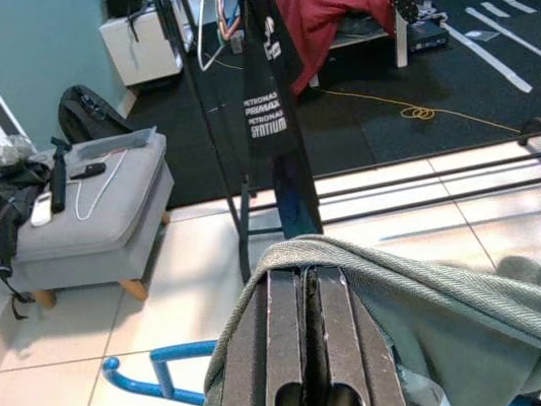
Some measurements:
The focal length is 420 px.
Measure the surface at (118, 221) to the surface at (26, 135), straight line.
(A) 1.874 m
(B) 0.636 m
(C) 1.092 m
(B)
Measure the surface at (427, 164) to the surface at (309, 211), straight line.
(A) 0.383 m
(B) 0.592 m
(B)
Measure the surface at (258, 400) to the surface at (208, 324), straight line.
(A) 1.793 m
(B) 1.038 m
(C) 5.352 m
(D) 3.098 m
(B)
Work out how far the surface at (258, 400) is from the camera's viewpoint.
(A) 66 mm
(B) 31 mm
(A)
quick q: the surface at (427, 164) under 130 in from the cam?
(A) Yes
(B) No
(A)
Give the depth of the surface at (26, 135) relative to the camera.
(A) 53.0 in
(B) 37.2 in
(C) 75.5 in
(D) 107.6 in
(A)
